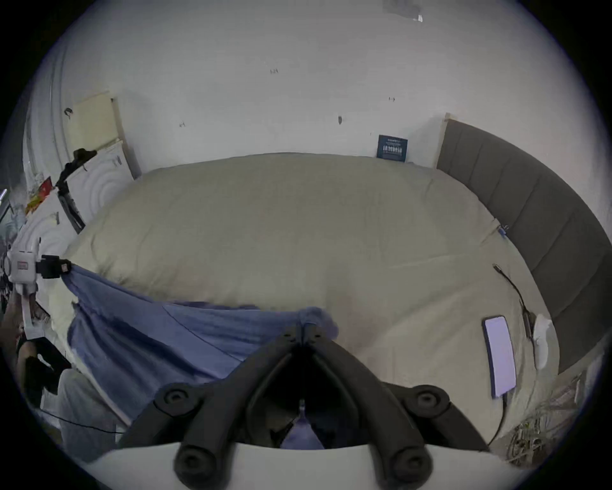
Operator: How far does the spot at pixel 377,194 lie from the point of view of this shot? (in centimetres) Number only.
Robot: 52.2
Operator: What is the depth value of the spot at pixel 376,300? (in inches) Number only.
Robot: 11.0
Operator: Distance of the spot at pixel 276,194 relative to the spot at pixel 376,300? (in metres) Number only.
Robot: 0.410
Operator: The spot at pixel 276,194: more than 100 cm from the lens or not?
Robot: no
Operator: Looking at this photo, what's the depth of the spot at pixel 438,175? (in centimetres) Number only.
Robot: 67.5
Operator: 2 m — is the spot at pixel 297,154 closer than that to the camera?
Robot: yes
